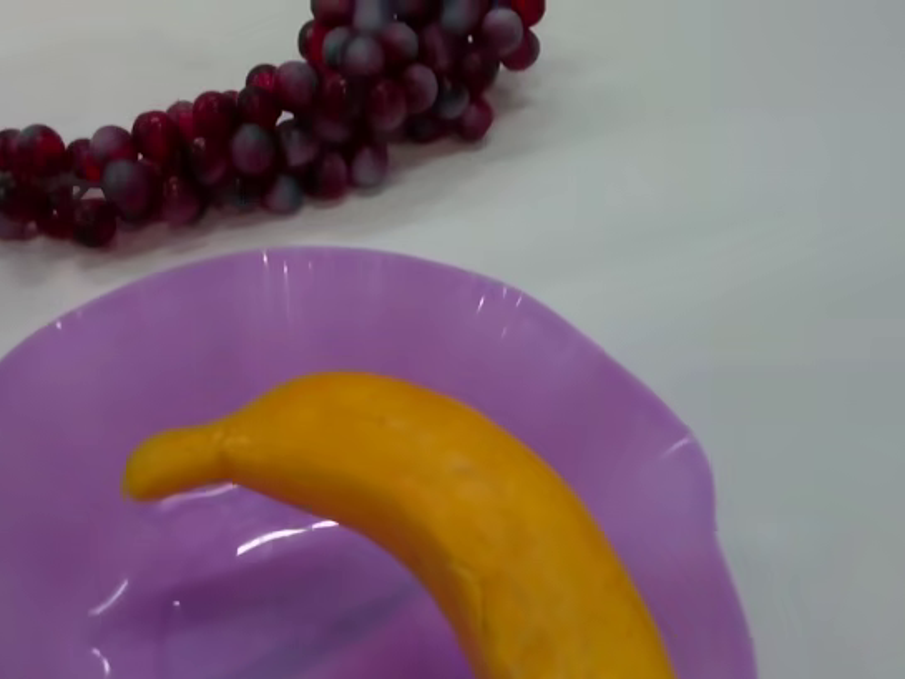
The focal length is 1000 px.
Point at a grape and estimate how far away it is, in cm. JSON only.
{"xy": [253, 150], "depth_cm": 40.1}
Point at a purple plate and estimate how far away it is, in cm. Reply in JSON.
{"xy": [77, 643], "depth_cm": 28.2}
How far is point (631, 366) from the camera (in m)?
0.37
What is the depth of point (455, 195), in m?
0.43
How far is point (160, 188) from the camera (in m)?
0.40
